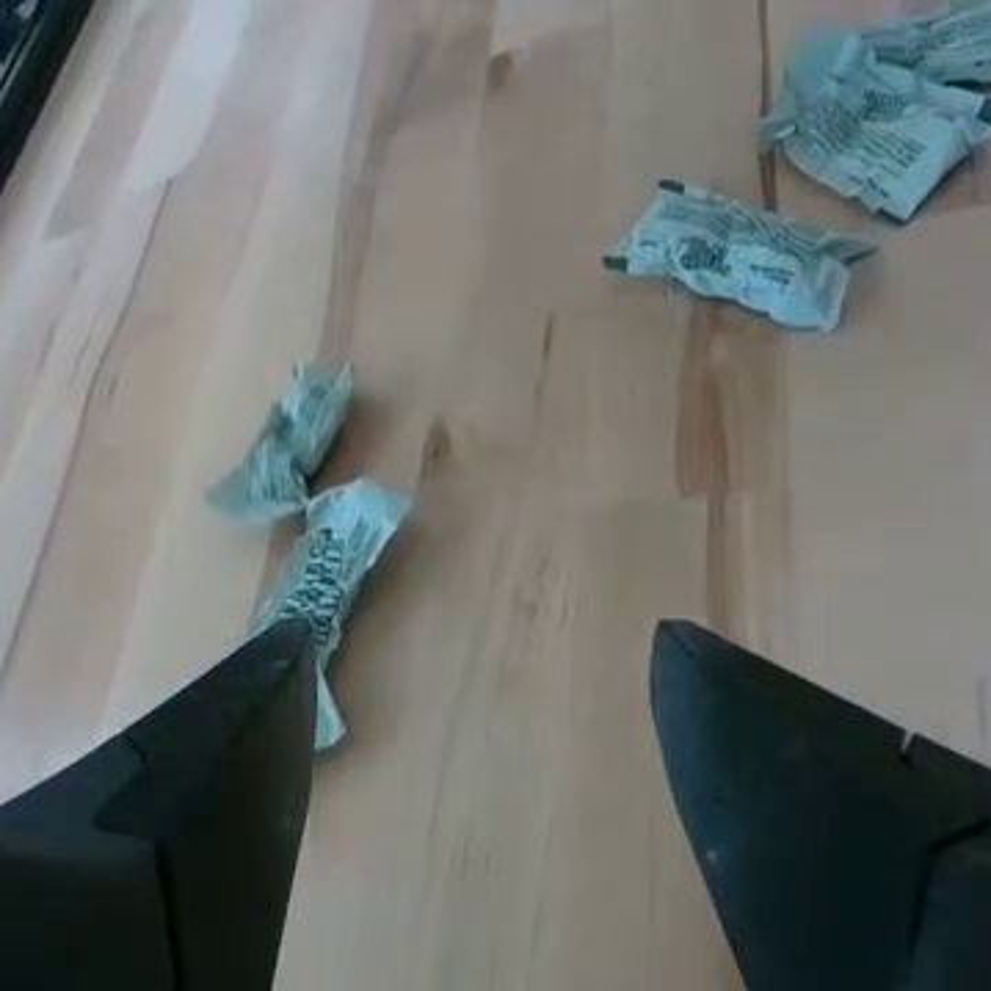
left-right and up-down from the gripper axis to the pale green sachet at (749, 258)	Right: 0.066 meters / up: 0.039 meters.
the pale green sachet at (749, 258) forward offset from the fingertips along the gripper's axis	0.110 meters.
